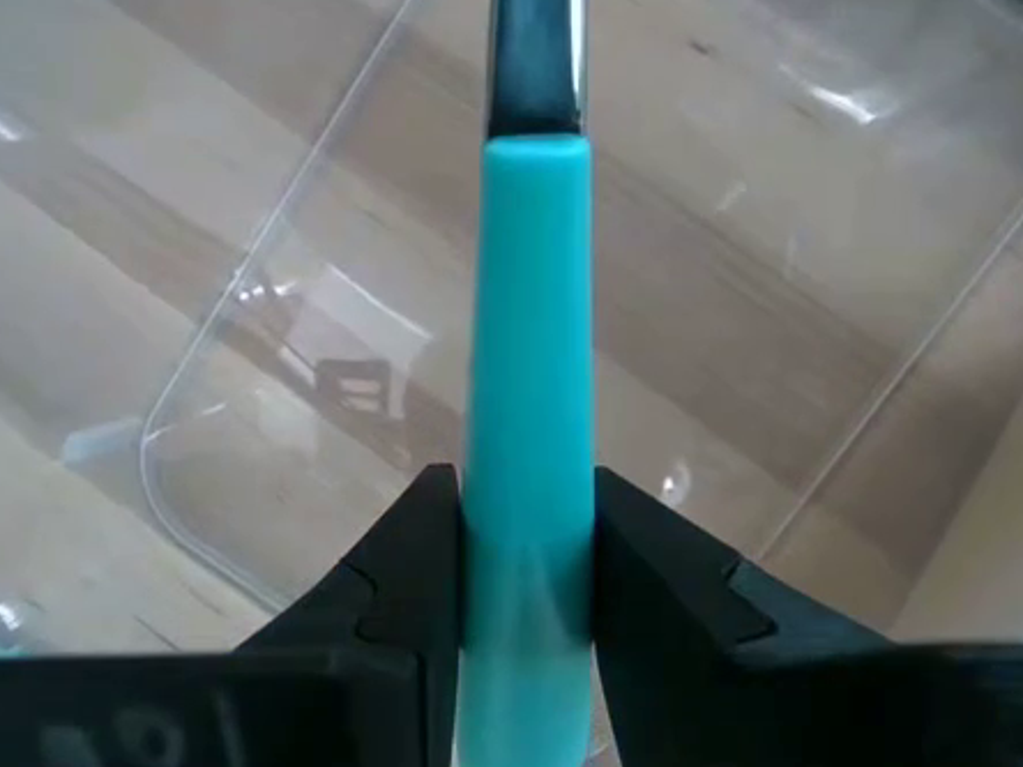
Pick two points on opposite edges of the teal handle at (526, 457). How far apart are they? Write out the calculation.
True size: about 1.4 cm
Opposite edges: (466, 457), (593, 459)
Size in the image = sqrt((593 - 466)^2 + (459 - 457)^2) = 127 px
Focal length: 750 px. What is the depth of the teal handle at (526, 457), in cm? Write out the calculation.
Distance = focal length * true size / size in the image = 750 * 1.4 / 127 = 8.3 cm
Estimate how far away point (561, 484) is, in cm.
8.3
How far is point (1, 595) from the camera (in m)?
0.17
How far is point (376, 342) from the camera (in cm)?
15.4
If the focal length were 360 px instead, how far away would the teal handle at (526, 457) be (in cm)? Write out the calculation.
Distance = focal length * true size / size in the image = 360 * 1.4 / 127 = 4.0 cm
